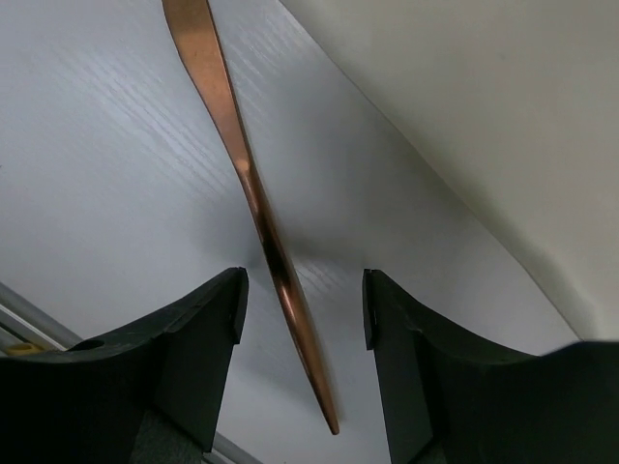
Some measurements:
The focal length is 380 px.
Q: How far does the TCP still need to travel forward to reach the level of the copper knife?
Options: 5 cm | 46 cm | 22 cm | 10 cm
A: 5 cm
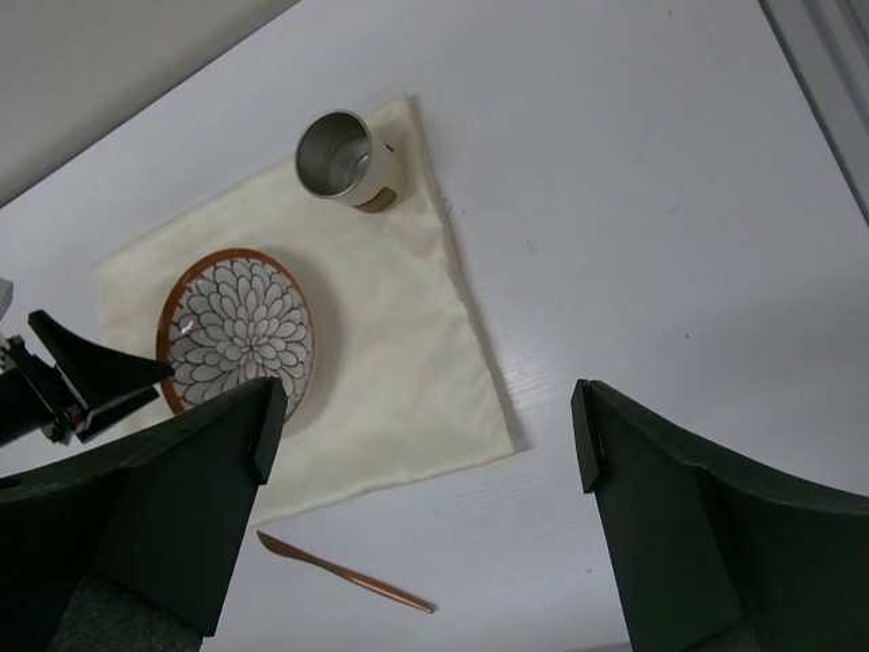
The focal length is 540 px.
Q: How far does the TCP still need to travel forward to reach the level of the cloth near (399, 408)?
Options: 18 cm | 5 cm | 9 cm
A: 18 cm
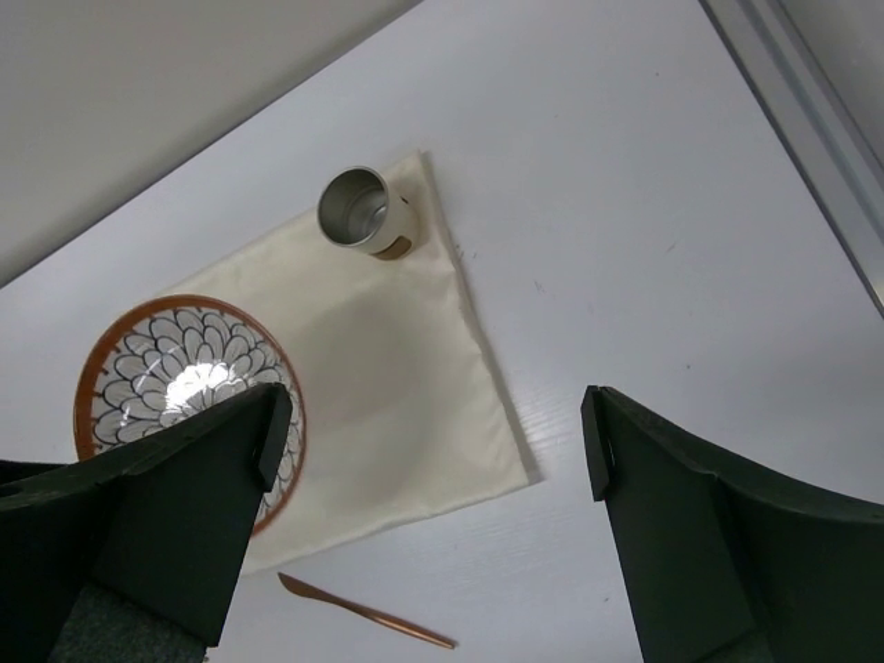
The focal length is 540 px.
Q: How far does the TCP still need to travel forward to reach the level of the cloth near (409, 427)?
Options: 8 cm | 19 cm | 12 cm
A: 19 cm
